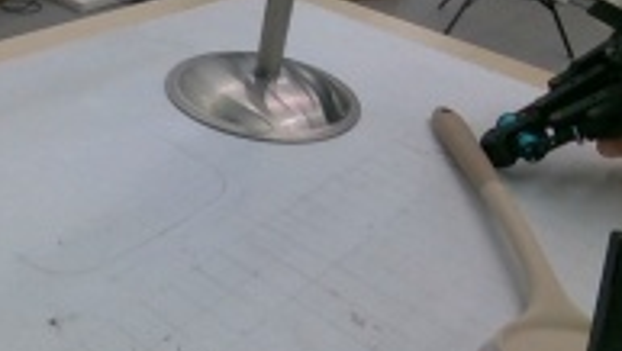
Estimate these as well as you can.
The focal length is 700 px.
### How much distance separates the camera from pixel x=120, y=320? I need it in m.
0.314

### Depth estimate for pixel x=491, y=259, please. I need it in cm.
42.2

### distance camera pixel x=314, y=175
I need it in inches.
18.1

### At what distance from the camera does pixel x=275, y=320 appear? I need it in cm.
33.8

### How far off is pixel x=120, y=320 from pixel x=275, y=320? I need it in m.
0.075

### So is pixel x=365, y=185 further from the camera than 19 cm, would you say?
Yes

